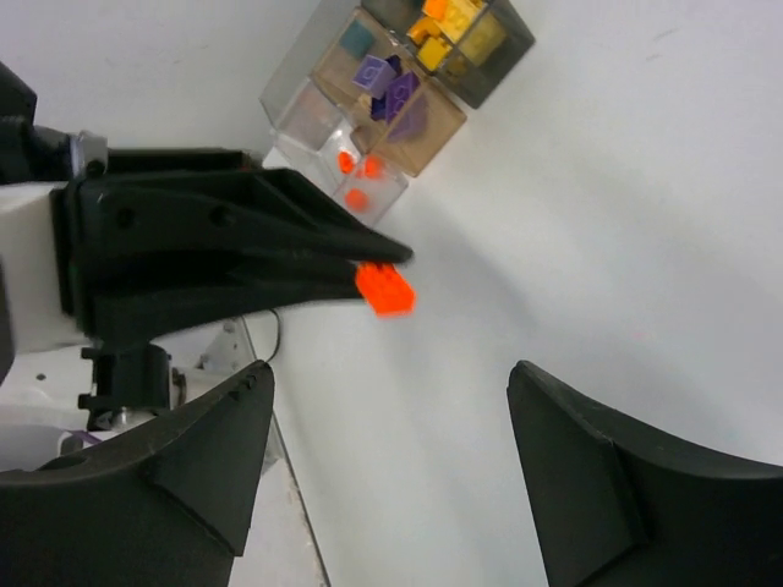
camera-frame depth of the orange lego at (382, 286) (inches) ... 7.5
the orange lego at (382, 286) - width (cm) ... 1.7
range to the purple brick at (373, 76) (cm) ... 47.3
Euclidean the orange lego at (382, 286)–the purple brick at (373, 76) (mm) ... 354
